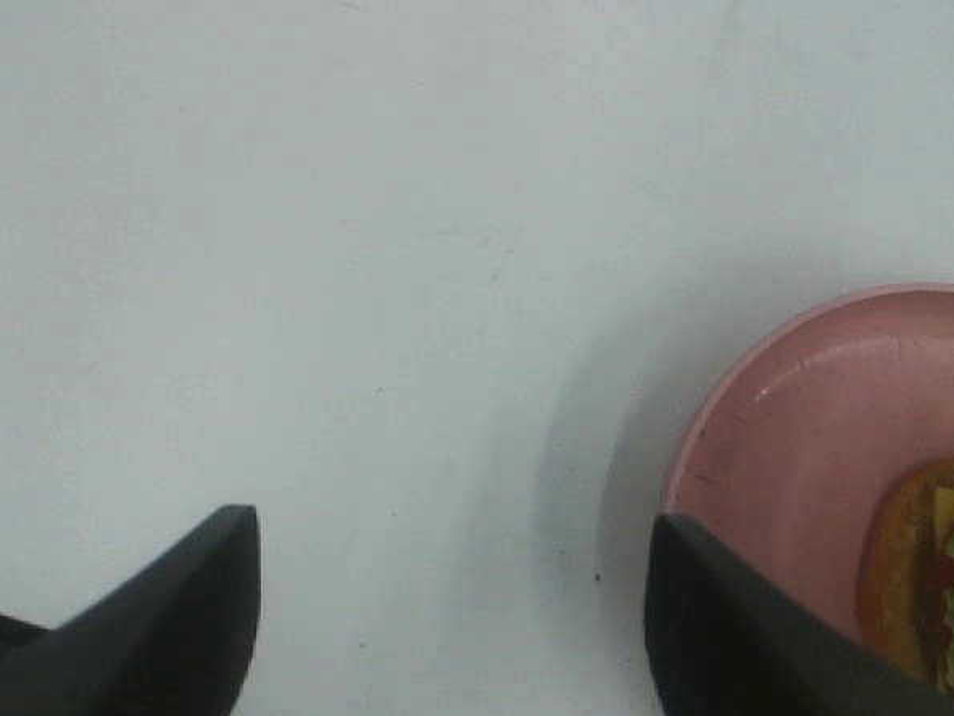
1. gripper pushed 0.04 metres where it points... still short of the burger at (932,570)?
Yes
2. Horizontally speaking, is the burger at (932,570) right of the tool tip?
Yes
3. What is the remaining forward travel for the fingers to reach the pink plate at (800,437)?
0.16 metres
4. Tell me which way, left or right, the TCP should go for the pink plate at (800,437).
Right
